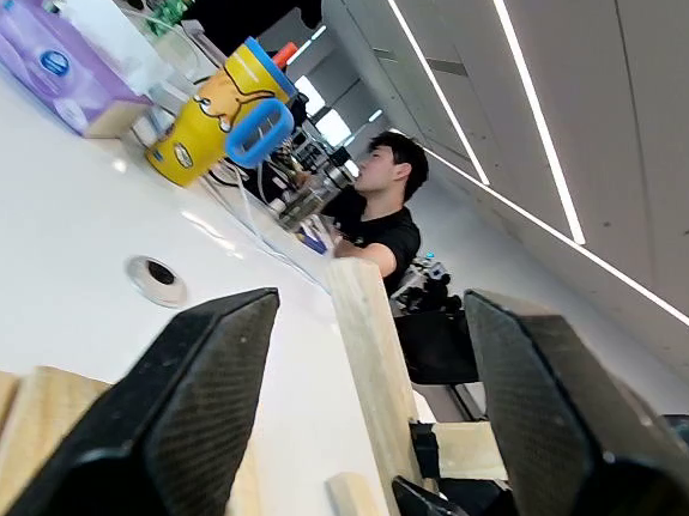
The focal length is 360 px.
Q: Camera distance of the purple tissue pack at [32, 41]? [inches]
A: 13.4 in.
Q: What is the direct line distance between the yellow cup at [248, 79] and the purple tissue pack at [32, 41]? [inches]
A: 8.1 in.
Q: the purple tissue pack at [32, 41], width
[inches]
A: 3.0 in.
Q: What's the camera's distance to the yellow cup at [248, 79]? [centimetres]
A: 44.9 cm.
